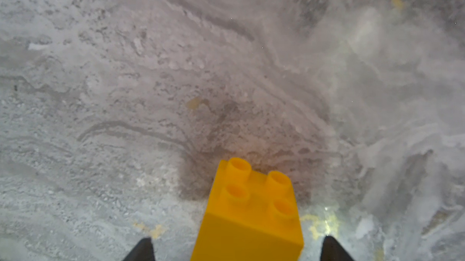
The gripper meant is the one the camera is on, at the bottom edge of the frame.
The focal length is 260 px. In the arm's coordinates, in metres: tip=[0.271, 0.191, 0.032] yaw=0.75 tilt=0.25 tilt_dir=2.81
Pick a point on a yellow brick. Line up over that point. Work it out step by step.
Yellow brick: at (247, 251)
Spot straight below the gripper: (232, 252)
Error right in the image ≈ 0.006 m
Error up in the image ≈ 0.011 m
Image right, in the arm's axes = (cos(yaw), sin(yaw)) = (cos(0.75), sin(0.75)) = (0.732, 0.682)
Image up, in the arm's axes = (-sin(yaw), cos(yaw)) = (-0.682, 0.732)
Move = error right · image right + error up · image up = 0.006 · (0.732, 0.682) + 0.011 · (-0.682, 0.732) = (-0.003, 0.012) m
Target = tip + move = (0.271, 0.191) + (-0.003, 0.012) = (0.268, 0.203) m
Distance to move = √((-0.003)² + 0.012²) = 0.012 m
Already lined up (within 0.02 m)? 0.012 < 0.02, so yes
